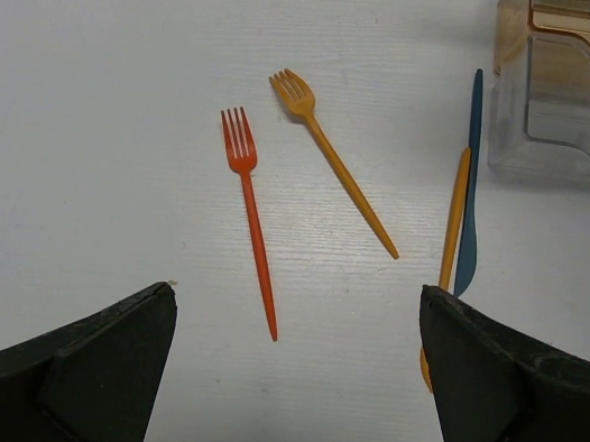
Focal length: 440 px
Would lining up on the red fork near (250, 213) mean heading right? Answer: no
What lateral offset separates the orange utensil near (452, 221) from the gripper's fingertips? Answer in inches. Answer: right 4.5 in
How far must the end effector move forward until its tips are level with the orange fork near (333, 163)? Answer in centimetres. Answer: approx. 18.7 cm
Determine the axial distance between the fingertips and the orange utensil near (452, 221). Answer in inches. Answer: approx. 5.9 in
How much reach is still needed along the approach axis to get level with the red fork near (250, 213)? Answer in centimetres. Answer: approx. 14.9 cm
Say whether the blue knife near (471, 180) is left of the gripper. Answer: no
